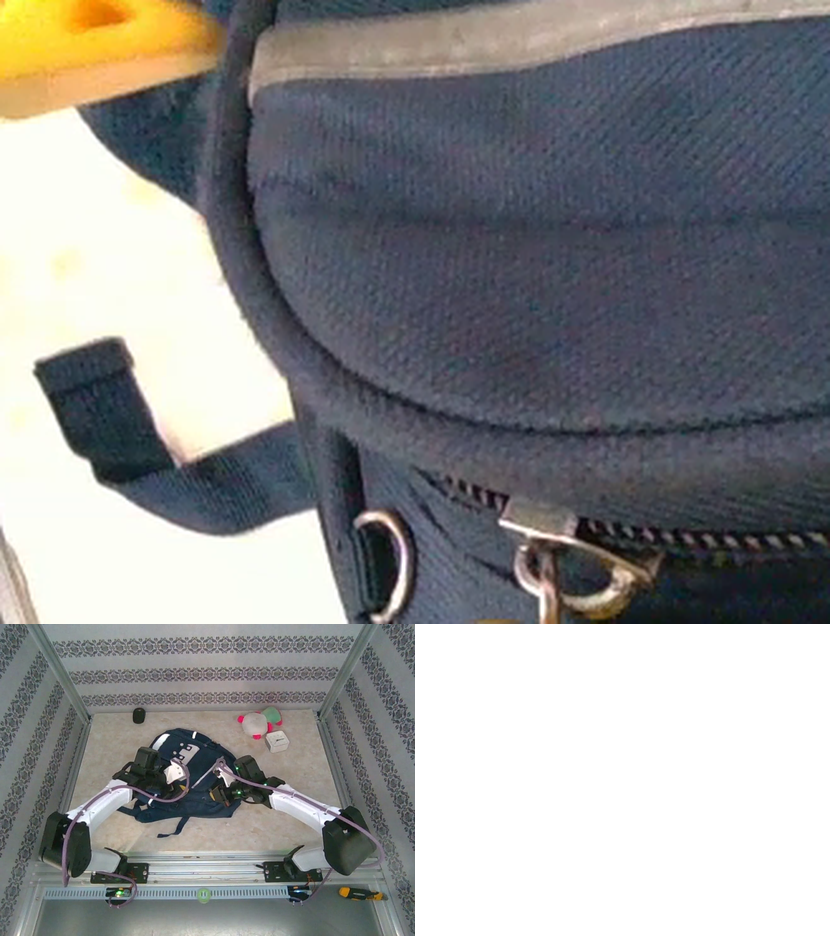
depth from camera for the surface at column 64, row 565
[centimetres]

30.7 centimeters

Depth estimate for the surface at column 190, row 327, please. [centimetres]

31.0 centimeters

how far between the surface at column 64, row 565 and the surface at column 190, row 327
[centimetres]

7.9 centimeters

